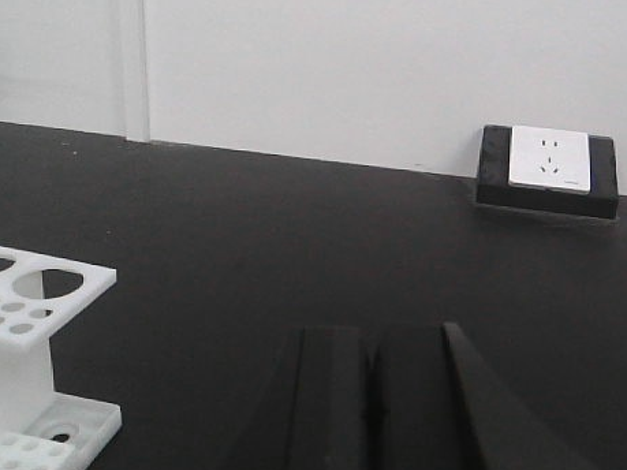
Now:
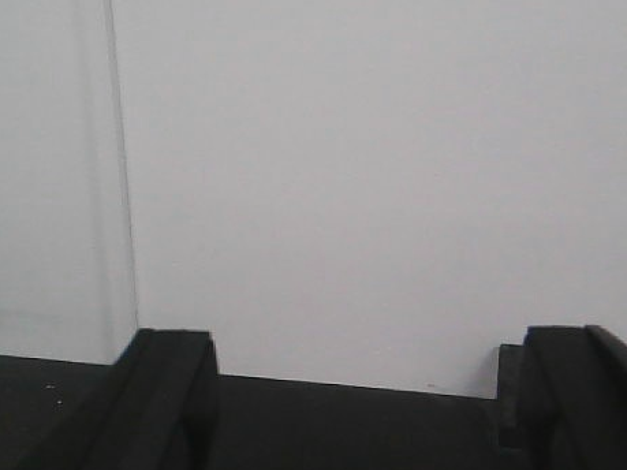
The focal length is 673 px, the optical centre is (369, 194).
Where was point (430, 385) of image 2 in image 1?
[418, 165]
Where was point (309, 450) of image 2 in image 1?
[306, 195]
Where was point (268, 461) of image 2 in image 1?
[270, 198]
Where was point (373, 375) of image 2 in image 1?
[366, 154]
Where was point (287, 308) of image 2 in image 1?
[290, 87]
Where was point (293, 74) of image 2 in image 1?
out of view
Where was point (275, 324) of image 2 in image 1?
[278, 103]
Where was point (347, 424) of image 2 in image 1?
[341, 184]
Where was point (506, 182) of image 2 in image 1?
out of view
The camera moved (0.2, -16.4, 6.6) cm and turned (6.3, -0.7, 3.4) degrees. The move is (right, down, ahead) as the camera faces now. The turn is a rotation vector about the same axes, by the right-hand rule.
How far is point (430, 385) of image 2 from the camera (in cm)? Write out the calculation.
Same point in image 1: (418, 165)
Lens distortion: small
Without the rotation = (418, 165) rotated by (-6.3, 0.7, -3.4) degrees = (427, 236)
Parallax in y = 236 − 385 = -149 px
Pixels from centre = 236 − 194 = 42 px
Depth = (focal length × move down − pixels from centre × move ahead) ÷ parallax = (673 × (-16.4) − 42 × 6.6) ÷ (-149) = (-11037.2 − 277.2) ÷ (-149) = -11314.4 ÷ (-149) = 75.9 cm
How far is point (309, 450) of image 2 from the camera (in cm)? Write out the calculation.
Same point in image 1: (306, 195)
Lens distortion: small
Without the rotation = (306, 195) rotated by (-6.3, 0.7, -3.4) degrees = (316, 273)
Parallax in y = 273 − 450 = -177 px
Pixels from centre = 273 − 194 = 79 px
Depth = (focal length × move down − pixels from centre × move ahead) ÷ parallax = (673 × (-16.4) − 79 × 6.6) ÷ (-177) = (-11037.2 − 521.4) ÷ (-177) = -11558.6 ÷ (-177) = 65.3 cm
